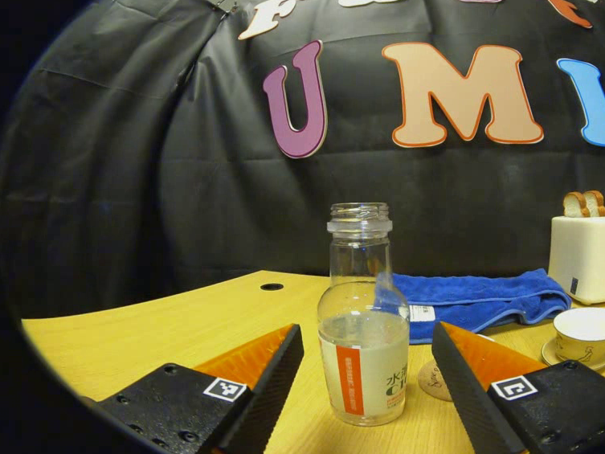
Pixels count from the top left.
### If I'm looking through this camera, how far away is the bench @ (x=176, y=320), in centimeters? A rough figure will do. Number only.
39

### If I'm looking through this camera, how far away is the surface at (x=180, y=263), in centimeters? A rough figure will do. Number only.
84

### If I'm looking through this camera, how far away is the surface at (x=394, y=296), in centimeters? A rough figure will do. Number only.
14

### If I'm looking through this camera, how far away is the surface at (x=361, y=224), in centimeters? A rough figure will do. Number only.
14

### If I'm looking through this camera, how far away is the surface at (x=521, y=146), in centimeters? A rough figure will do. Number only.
39

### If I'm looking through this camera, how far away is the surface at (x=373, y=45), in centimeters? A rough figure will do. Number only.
51

